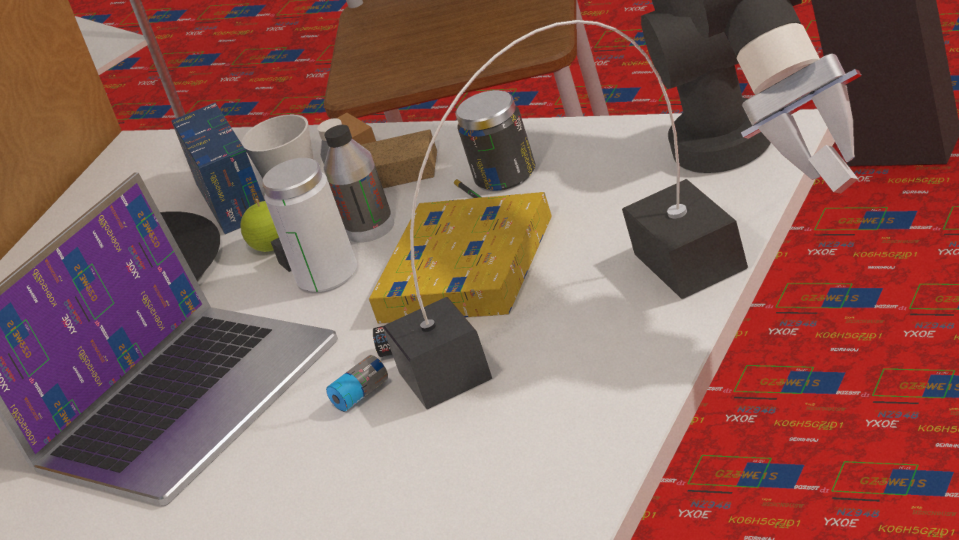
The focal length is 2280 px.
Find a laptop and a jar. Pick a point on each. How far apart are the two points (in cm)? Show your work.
Laptop: at (133, 356), depth ≈ 258.2 cm
Jar: at (309, 224), depth ≈ 259.3 cm
Difference in the image plane ≈ 24.8 cm
Depth difference = 259.3 - 258.2 = 1.1 cm
Distance = sqrt(difference in the image plane^2 + depth difference^2) = sqrt(24.8^2 + 1.1^2) = 24.8 cm
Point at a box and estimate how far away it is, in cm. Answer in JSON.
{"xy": [218, 165], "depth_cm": 278.5}
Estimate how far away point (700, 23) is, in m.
2.231
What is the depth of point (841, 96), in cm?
217.3
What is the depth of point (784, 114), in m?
2.194
